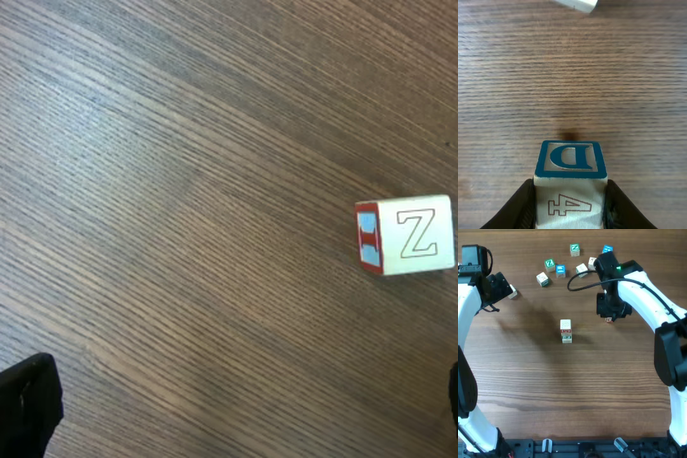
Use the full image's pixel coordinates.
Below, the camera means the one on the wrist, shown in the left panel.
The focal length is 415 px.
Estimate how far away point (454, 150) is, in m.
0.20
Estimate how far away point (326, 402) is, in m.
0.20
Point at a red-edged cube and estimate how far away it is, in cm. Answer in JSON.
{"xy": [404, 238], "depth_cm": 16.3}
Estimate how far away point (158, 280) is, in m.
0.19
